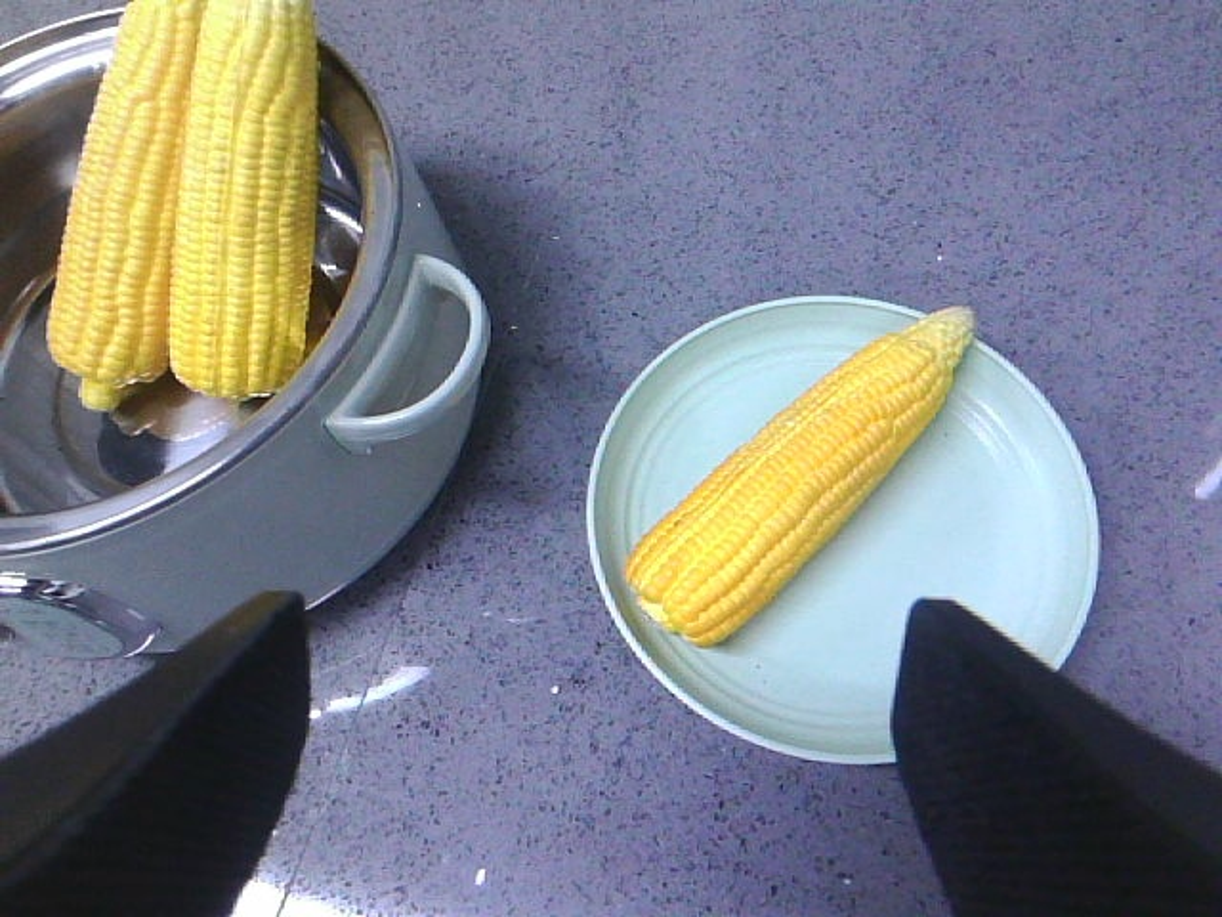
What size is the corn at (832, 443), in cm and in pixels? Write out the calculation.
True span: about 18.0 cm
Opposite edges: (657, 619), (966, 309)
Apparent span = sqrt((966 - 657)^2 + (619 - 309)^2) = 438 px
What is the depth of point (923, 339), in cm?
38.2
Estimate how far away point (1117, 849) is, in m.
0.07
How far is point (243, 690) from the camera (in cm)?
9.9
